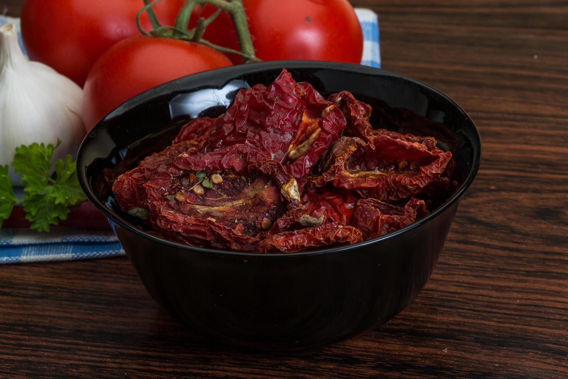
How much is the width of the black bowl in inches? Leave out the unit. 4.5
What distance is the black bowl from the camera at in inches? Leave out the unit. 10.7
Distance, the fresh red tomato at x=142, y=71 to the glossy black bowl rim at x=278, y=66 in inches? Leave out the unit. 2.7
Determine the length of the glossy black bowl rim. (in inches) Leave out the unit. 5.8
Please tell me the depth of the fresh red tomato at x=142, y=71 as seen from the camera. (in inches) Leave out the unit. 15.3
